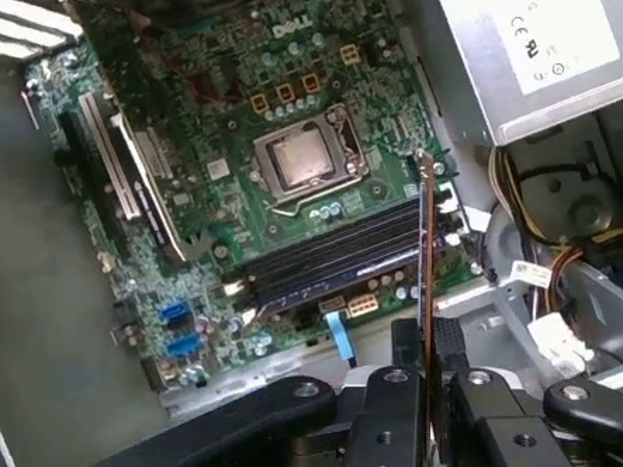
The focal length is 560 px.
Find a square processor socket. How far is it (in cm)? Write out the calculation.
Location: (310, 156)
Endpoints: (261, 176), (356, 138)
Apparent size = √((356 - 261)² + (176 - 138)²) = 102 px
Actual size ≈ 6.8 cm
Distance from the camera = focal length · actual size / apparent size = 560 · 6.8 / 102 = 37.3 cm
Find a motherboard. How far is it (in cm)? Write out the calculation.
Location: (236, 148)
Endpoints: (82, 214), (423, 89)
Apparent size = √((423 - 82)² + (214 - 89)²) = 363 px
Actual size ≈ 24.7 cm
Distance from the camera = focal length · actual size / apparent size = 560 · 24.7 / 363 = 38.1 cm
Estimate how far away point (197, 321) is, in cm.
37.6
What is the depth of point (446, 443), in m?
0.12
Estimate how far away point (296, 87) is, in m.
0.37
